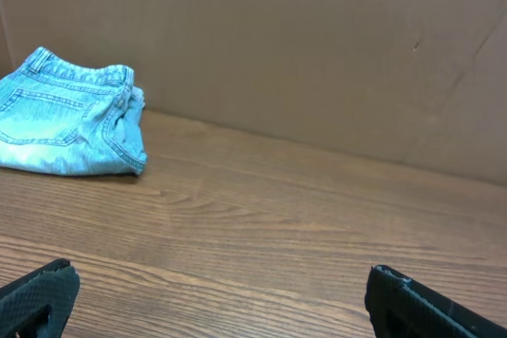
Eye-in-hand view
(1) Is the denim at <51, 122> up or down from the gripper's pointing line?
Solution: down
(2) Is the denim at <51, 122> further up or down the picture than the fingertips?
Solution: up
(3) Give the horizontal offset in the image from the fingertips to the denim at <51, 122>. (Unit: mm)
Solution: left 245
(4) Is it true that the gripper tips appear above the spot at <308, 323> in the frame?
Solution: yes
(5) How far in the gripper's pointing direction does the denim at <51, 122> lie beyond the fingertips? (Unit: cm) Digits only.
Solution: 35.1
